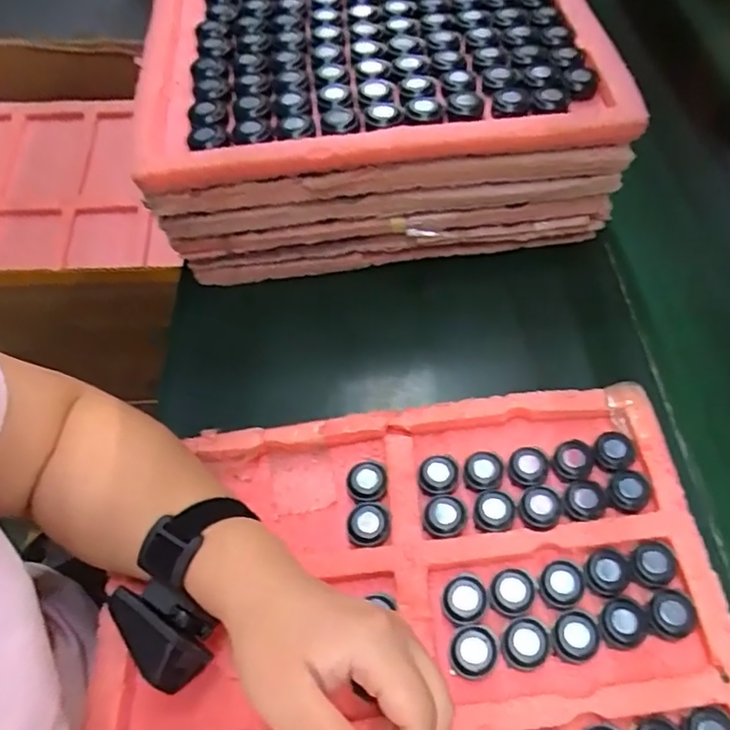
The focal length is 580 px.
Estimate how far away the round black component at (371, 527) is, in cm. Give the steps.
Endpoints: (368, 503), (368, 547)
Physical size: about 2.9 cm
Size in the image = 547 - 503 = 44 px
Depth = focal length * physical size / size in the image = 580 * 2.9 / 44 = 38.2 cm
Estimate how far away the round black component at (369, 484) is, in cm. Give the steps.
Endpoints: (346, 481), (387, 481)
Physical size: about 2.9 cm
Size in the image = 387 - 346 = 41 px
Depth = focal length * physical size / size in the image = 580 * 2.9 / 41 = 41.0 cm
